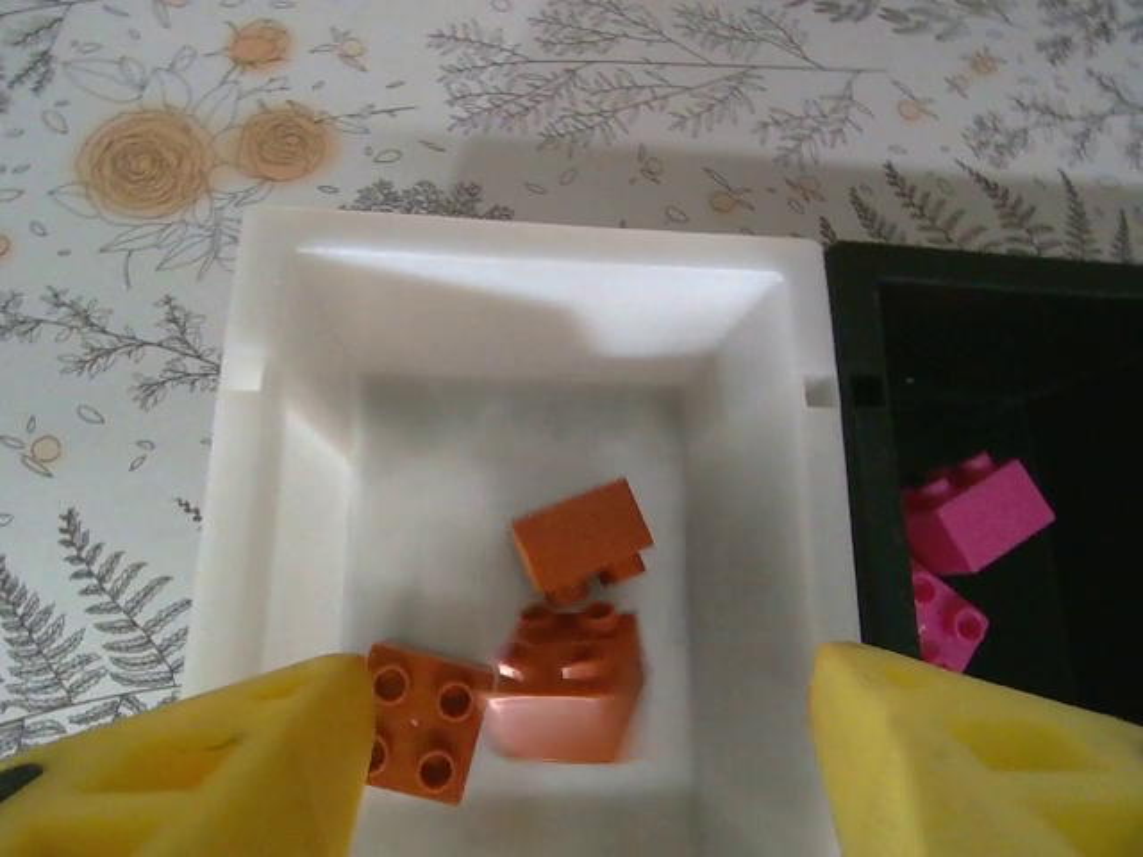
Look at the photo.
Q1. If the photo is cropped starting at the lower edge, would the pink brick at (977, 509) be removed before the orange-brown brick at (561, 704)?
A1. No.

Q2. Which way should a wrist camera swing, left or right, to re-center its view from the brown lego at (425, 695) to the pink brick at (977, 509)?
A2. Right.

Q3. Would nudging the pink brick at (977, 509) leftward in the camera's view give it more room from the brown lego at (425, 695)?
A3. No.

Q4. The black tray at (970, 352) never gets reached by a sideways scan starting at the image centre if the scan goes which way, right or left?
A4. Left.

